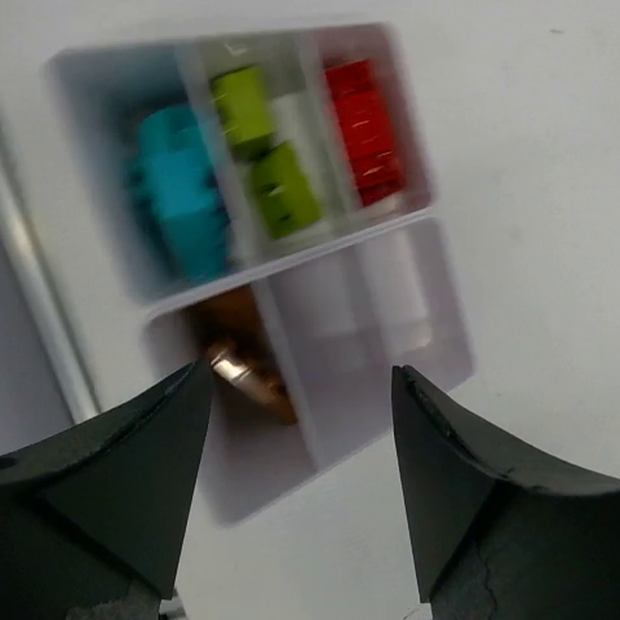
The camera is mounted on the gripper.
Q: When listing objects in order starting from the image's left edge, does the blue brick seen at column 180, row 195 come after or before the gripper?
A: before
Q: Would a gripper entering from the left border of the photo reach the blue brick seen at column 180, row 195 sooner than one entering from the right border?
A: yes
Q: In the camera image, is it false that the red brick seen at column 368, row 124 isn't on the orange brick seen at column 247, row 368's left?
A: no
